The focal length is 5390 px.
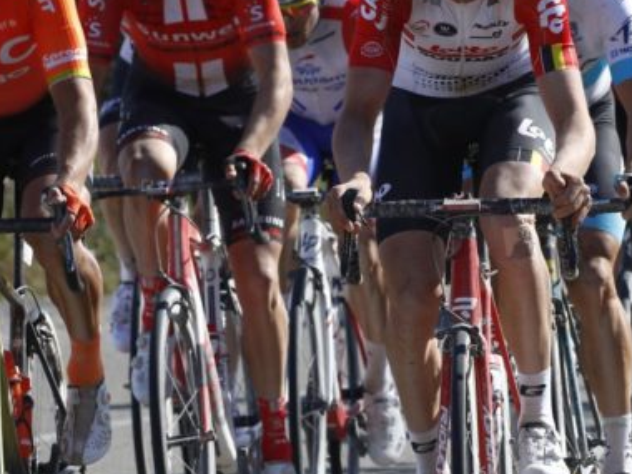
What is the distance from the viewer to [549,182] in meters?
13.8

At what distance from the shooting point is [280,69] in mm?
17797

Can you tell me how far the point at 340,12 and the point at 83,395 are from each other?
16.3ft

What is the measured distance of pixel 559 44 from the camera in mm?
15041

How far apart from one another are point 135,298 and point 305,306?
0.67 m

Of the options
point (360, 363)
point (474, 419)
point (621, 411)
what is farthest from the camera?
point (360, 363)

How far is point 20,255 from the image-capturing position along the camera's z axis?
15609mm

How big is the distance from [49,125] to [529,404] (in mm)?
2651

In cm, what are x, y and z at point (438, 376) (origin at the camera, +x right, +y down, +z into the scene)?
(34, 38, 1483)

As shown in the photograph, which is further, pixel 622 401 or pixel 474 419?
pixel 622 401

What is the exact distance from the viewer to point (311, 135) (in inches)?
837

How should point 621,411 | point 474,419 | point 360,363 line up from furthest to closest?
1. point 360,363
2. point 621,411
3. point 474,419

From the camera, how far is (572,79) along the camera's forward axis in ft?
49.3

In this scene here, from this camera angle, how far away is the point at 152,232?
17.4 metres

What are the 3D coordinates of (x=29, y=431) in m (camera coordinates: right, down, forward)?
(-0.83, 0.56, 15.55)

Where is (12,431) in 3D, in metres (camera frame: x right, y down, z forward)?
(-0.85, 0.55, 15.14)

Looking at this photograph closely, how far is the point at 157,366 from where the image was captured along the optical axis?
16.2 meters

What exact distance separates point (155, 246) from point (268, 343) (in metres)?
0.76

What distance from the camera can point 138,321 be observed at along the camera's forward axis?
19.1 meters

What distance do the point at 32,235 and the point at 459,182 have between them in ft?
4.69

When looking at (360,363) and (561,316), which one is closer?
(561,316)

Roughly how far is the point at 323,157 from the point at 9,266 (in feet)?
55.9

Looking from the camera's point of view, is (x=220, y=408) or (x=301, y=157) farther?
(x=301, y=157)
